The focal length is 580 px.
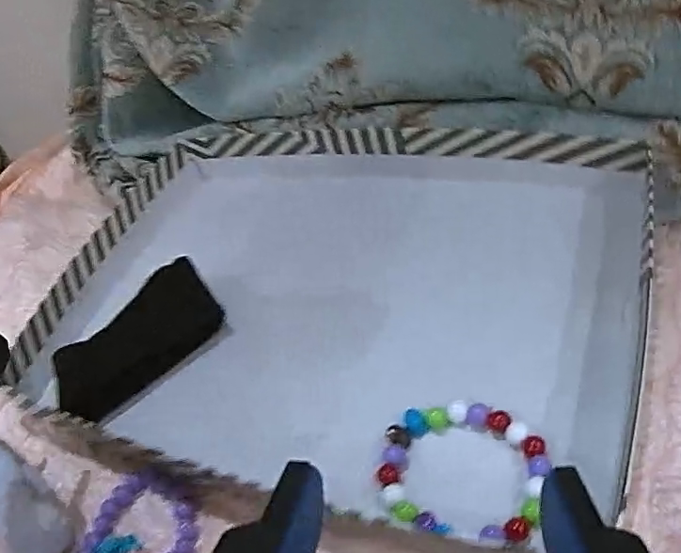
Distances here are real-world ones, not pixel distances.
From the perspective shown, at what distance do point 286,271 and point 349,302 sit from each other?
50mm

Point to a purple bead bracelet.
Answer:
(133,540)

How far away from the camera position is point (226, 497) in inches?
9.12

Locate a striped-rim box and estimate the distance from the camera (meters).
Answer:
(302,142), 0.380 meters

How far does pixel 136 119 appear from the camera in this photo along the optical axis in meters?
0.487

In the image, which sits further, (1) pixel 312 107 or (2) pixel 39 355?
(1) pixel 312 107

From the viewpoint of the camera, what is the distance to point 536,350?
9.57 inches

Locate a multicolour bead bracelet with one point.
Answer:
(464, 474)

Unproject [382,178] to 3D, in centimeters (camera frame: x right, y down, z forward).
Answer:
(2.6, -6.2, 36.1)

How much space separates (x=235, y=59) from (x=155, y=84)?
86 millimetres

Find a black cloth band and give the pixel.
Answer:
(142, 338)

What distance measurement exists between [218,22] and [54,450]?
0.340 metres

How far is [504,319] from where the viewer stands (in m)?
0.261

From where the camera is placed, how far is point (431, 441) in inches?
8.89

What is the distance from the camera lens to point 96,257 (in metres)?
0.366

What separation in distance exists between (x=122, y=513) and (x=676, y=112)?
1.237 ft

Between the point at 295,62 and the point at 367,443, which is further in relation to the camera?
the point at 295,62

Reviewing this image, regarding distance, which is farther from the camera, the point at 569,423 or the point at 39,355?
the point at 39,355

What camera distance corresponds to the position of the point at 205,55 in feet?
1.443

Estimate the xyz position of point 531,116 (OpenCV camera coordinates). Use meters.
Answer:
(0.116, -0.102, 0.335)

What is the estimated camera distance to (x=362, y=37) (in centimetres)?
37.7
